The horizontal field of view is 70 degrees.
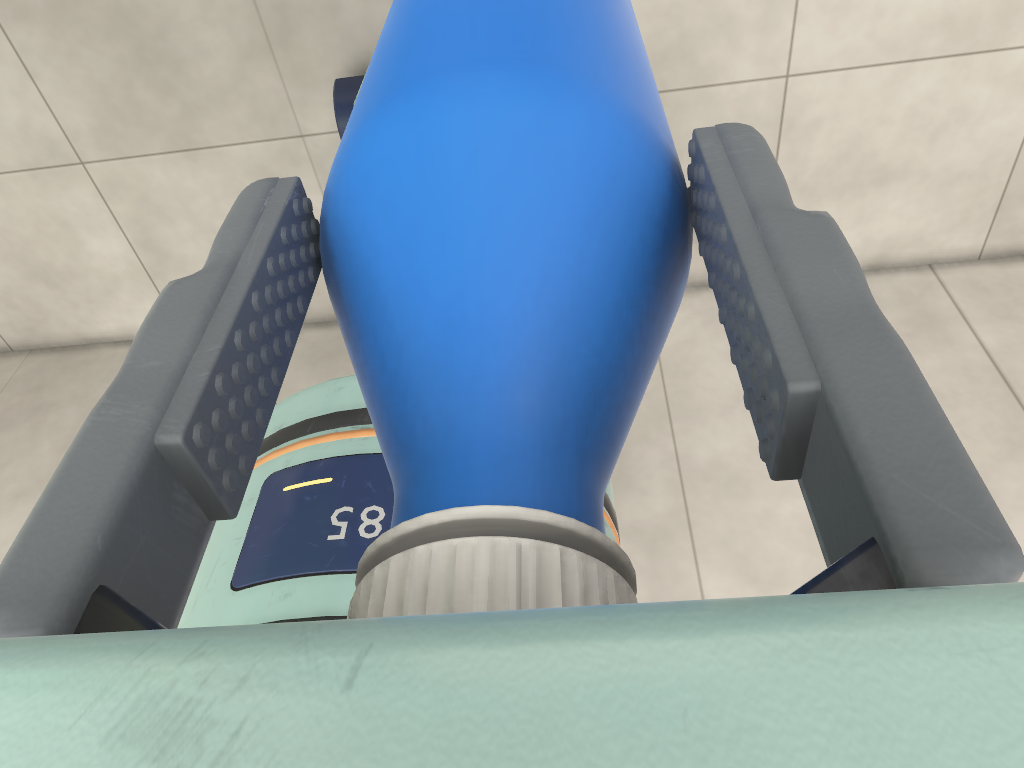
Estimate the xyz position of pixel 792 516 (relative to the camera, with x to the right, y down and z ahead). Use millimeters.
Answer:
(453, 214, 1181)

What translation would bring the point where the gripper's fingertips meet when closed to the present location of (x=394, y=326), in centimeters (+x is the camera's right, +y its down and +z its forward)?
(-1.3, 2.9, -3.4)

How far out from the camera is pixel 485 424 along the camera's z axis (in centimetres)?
8.4

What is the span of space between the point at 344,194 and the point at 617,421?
0.178 feet

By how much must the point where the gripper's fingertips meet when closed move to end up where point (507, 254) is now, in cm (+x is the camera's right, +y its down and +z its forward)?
(0.2, 2.0, -3.6)

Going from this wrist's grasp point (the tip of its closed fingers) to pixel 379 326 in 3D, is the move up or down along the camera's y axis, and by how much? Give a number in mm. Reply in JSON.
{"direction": "down", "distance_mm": 29}

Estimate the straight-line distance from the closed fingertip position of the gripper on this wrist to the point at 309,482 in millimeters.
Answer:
390

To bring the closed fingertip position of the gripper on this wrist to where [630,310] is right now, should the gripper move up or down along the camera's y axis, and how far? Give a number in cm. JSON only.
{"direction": "down", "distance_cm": 2.6}

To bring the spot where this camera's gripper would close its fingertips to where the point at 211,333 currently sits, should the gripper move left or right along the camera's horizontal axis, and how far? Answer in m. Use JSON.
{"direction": "left", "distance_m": 0.036}

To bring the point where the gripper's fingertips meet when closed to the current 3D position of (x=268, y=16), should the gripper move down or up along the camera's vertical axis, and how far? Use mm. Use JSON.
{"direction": "up", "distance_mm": 589}

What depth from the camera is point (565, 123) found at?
4.07 inches

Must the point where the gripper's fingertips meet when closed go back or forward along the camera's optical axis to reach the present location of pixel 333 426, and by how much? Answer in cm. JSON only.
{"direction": "forward", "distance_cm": 38.6}

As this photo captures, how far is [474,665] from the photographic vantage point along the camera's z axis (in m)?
0.041

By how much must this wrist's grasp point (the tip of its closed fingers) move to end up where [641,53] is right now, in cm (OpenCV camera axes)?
(2.8, -2.9, 1.4)

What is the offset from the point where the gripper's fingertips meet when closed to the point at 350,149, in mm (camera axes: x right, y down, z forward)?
(-23, 0, -16)

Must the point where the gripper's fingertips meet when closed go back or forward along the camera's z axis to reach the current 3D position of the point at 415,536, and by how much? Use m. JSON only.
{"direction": "back", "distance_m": 0.055}

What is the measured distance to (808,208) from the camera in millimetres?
1483

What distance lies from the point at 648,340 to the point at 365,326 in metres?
0.040

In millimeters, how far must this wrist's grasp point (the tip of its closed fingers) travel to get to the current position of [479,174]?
32

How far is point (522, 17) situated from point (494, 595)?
0.098 m
